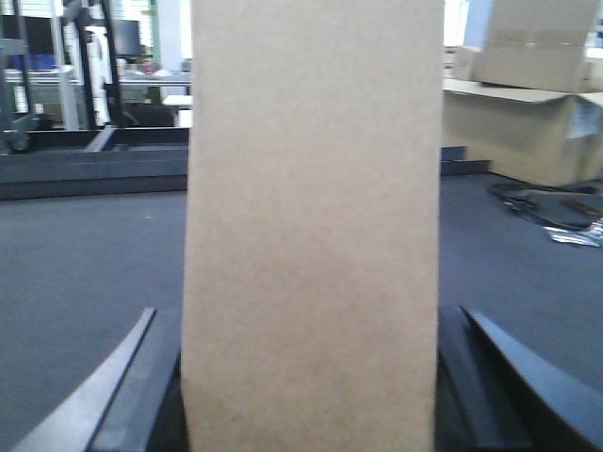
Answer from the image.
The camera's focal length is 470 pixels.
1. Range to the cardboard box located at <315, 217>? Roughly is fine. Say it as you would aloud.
Nine centimetres.
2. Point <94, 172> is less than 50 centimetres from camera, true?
No.
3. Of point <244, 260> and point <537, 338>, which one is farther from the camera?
Point <537, 338>.
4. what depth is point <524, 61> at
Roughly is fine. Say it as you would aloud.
One hundred twenty-one centimetres.
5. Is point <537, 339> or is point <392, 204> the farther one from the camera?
Point <537, 339>.
